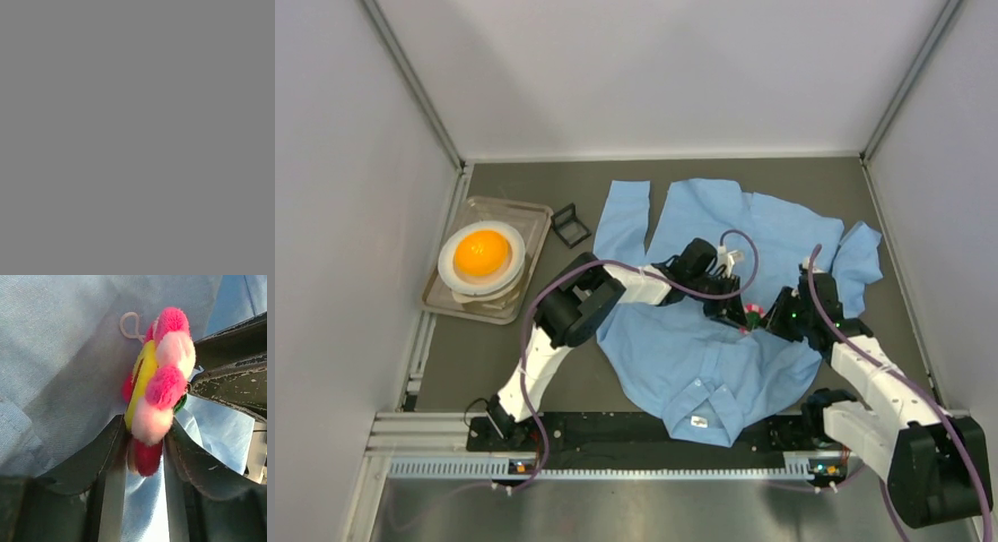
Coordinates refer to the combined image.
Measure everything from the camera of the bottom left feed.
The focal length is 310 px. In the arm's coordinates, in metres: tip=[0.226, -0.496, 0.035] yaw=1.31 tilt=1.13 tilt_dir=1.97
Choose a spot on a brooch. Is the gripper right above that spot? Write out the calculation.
Brooch: pixel (158, 389)
Where the gripper would land: (125, 417)
Error right in the image ≈ -0.028 m, after correcting for the viewing angle (in raw pixels, the point is right of the landing spot)
Error up in the image ≈ 0.028 m
Image right, in the arm's axes = (cos(yaw), sin(yaw)) = (cos(1.31), sin(1.31)) = (0.258, 0.966)
Image up, in the arm's axes = (-sin(yaw), cos(yaw)) = (-0.966, 0.258)
Move = error right × image right + error up × image up = -0.028 × (0.258, 0.966) + 0.028 × (-0.966, 0.258) = (-0.034, -0.020) m
Target = tip + move = (0.226, -0.496) + (-0.034, -0.020) = (0.192, -0.516) m
Length of the move = √((-0.034)² + (-0.020)²) = 0.039 m
Lined up (within 0.02 m)? 0.039 ≥ 0.02, so no
